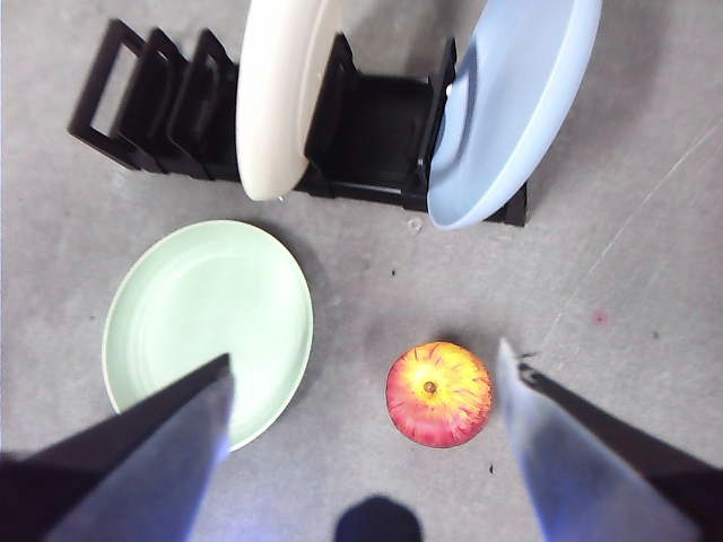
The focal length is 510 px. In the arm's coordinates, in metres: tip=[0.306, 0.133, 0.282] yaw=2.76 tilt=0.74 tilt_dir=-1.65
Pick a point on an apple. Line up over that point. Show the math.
Apple: pixel (441, 394)
Spot straight below the gripper: (453, 413)
Error right in the picture ≈ -0.008 m
Error up in the picture ≈ 0.012 m
Picture right, in the arm's axes = (cos(yaw), sin(yaw)) = (cos(2.76), sin(2.76)) = (-0.928, 0.372)
Picture up, in the arm's axes = (-sin(yaw), cos(yaw)) = (-0.372, -0.928)
Move = error right · picture right + error up · picture up = -0.008 · (-0.928, 0.372) + 0.012 · (-0.372, -0.928) = (0.003, -0.014) m
Target = tip + move = (0.306, 0.133) + (0.003, -0.014) = (0.309, 0.119) m
Distance to move = √(0.003² + (-0.014)²) = 0.014 m
Lined up already (within 0.02 m)? 0.014 < 0.02, so yes
